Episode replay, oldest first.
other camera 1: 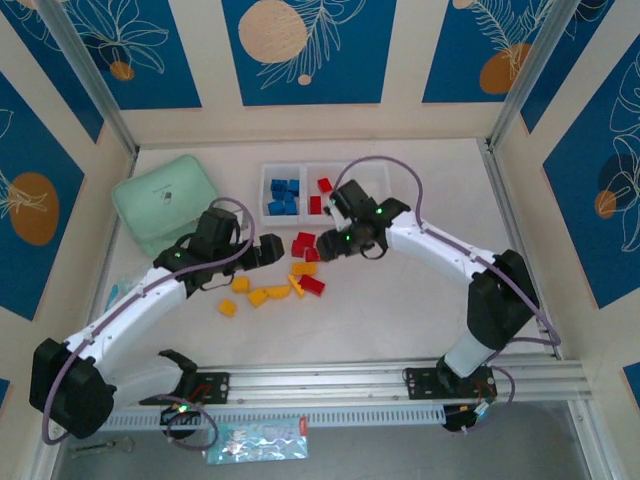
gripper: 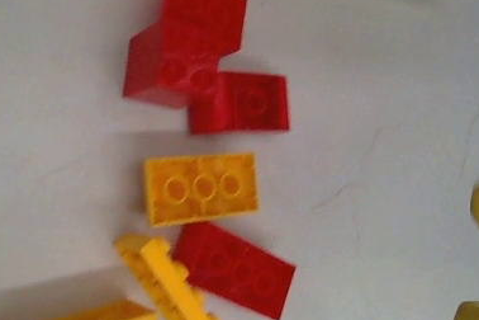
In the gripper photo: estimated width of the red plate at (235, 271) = 3.0 centimeters
